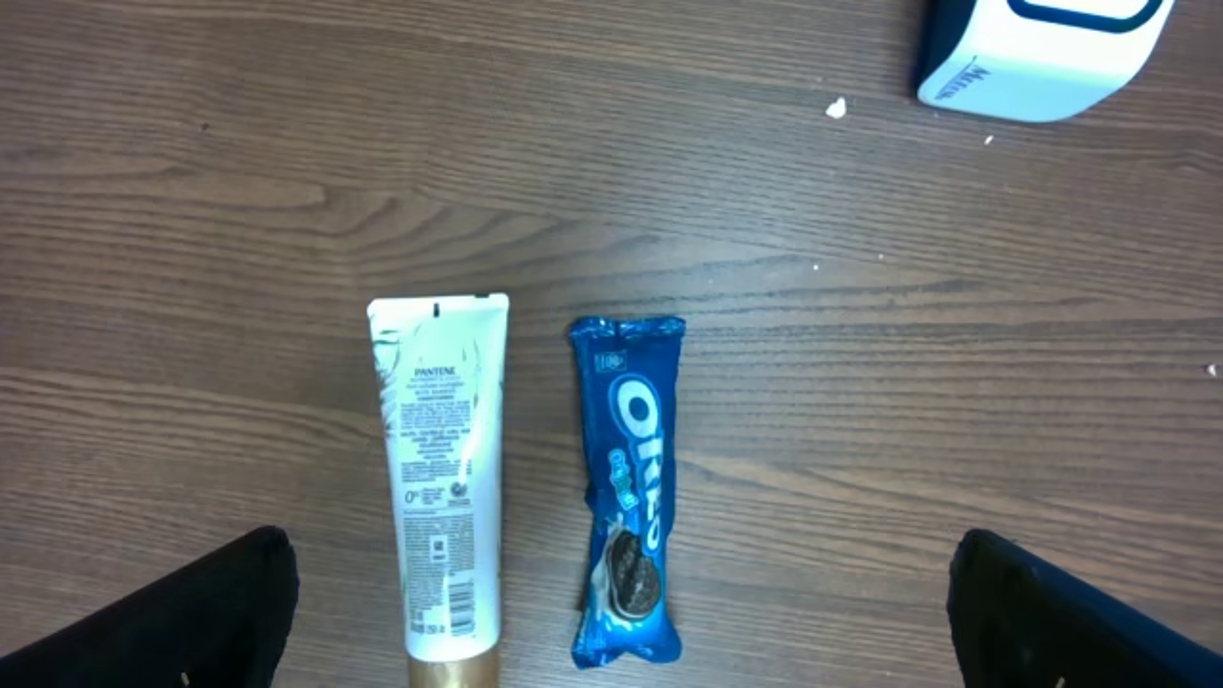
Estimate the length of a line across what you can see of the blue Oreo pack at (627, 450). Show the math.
Real size ≈ 17.5 cm
Endpoints: (627, 322), (627, 650)
Size in pixels = 650 − 322 = 328 px
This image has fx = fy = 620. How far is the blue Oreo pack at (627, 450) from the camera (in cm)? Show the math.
Depth = focal length × real size ÷ size in pixels = 620 × 17.5 ÷ 328 = 33.1 cm
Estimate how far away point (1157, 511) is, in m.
0.366
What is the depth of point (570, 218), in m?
0.348
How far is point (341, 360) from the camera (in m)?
0.350
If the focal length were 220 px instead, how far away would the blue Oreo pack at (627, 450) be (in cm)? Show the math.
Depth = focal length × real size ÷ size in pixels = 220 × 17.5 ÷ 328 = 11.7 cm
